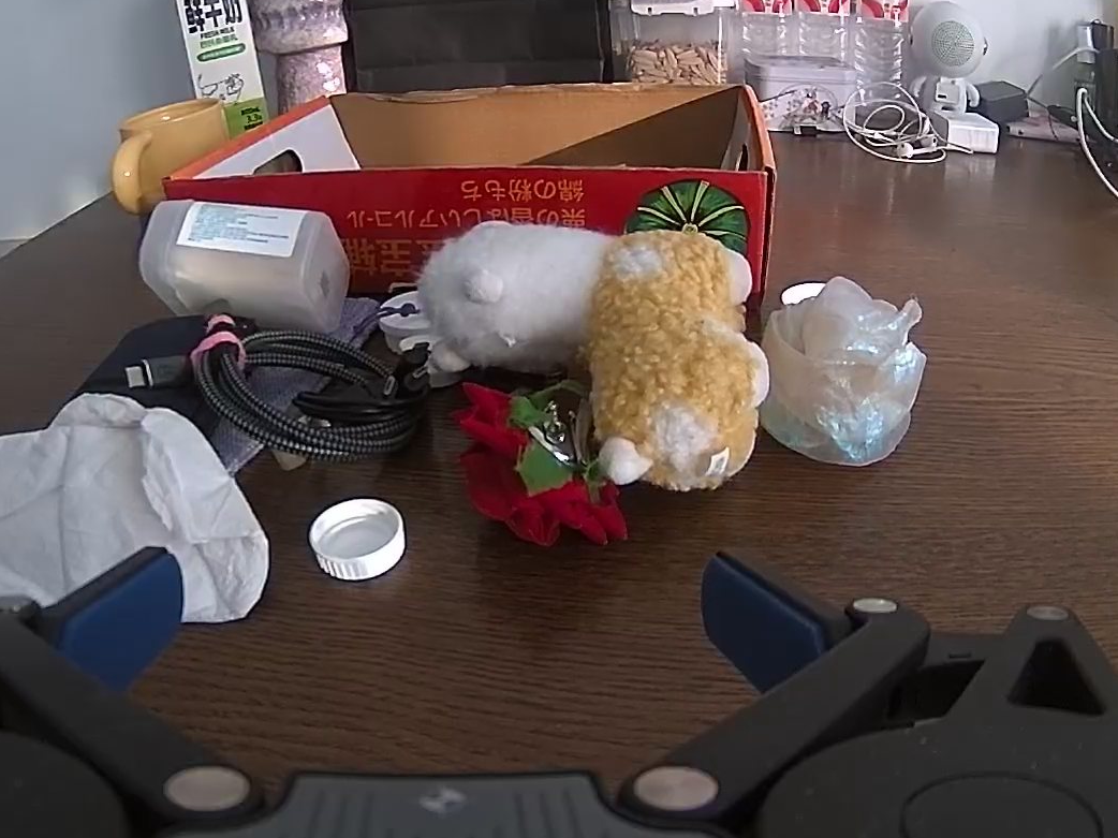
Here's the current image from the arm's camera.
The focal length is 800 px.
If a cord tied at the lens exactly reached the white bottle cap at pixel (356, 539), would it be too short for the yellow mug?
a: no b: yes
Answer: b
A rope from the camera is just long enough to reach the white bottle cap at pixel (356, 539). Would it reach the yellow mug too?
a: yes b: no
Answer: b
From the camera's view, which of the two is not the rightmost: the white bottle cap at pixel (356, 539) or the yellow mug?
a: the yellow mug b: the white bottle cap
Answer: a
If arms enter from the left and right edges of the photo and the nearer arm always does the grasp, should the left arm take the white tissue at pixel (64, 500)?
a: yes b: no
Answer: a
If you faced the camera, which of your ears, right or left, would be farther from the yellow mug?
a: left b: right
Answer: a
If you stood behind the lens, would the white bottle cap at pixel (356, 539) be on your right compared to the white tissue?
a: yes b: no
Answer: a
